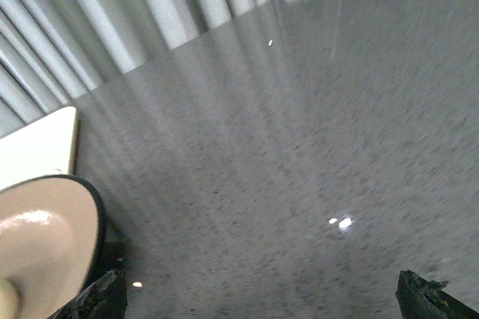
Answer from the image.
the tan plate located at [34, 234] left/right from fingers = 16.6 cm left
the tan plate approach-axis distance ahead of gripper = 14.6 cm
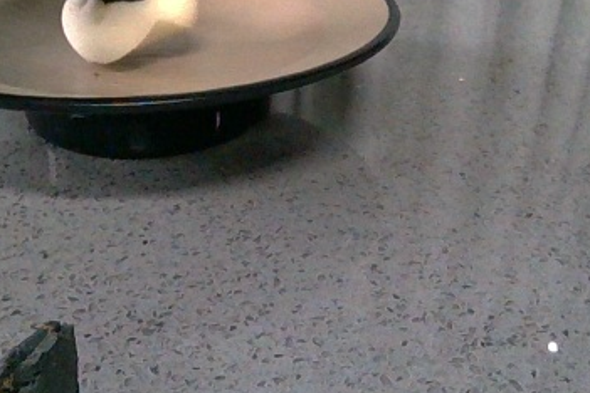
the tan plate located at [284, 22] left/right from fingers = 0.6 cm left
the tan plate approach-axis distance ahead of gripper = 25.5 cm
